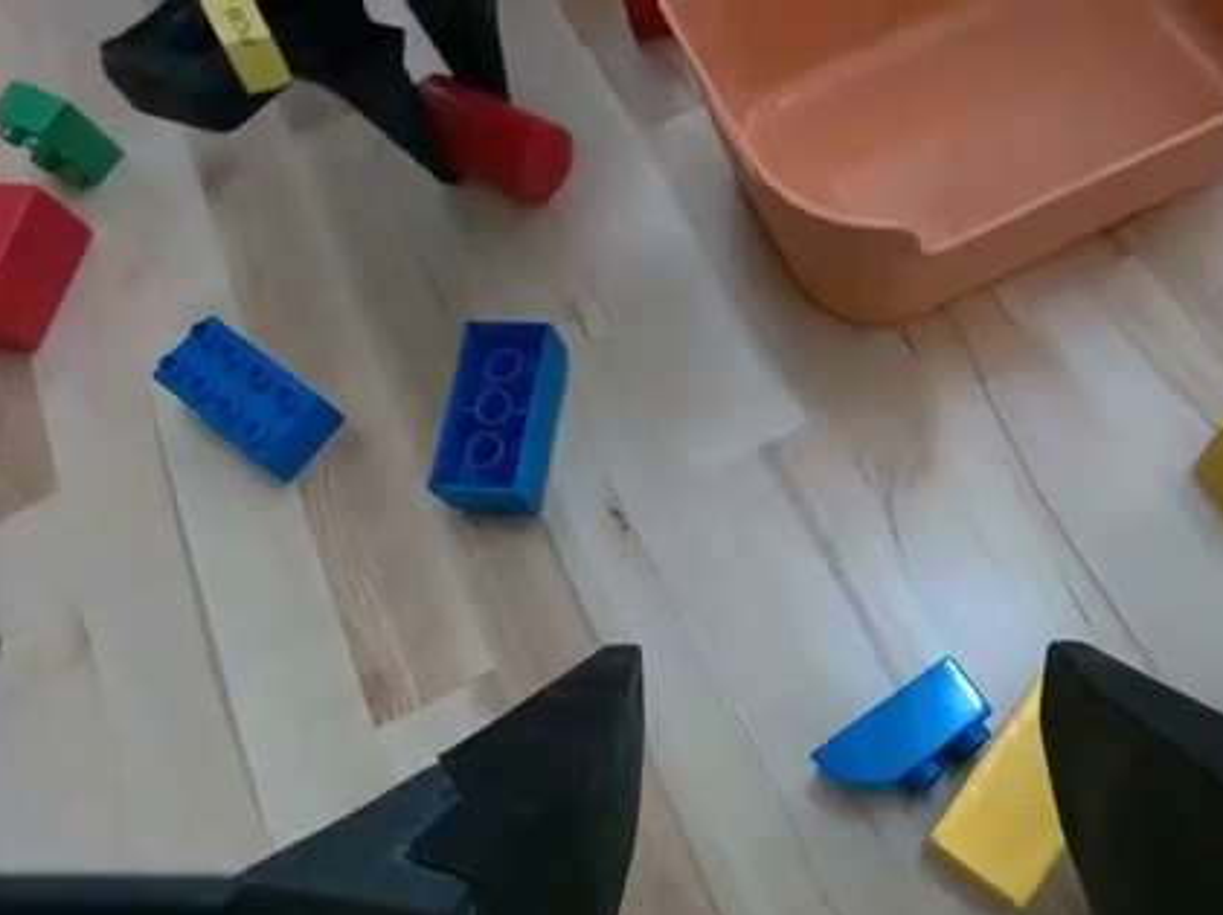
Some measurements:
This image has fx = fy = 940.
Is the blue block seen at (248,396) too wide to fit in the gripper, which opens to 0.06m? Yes or no?
Answer: no
Horizontal centring check: should the blue block seen at (248,396) move left or right, with the camera held still?
Answer: right
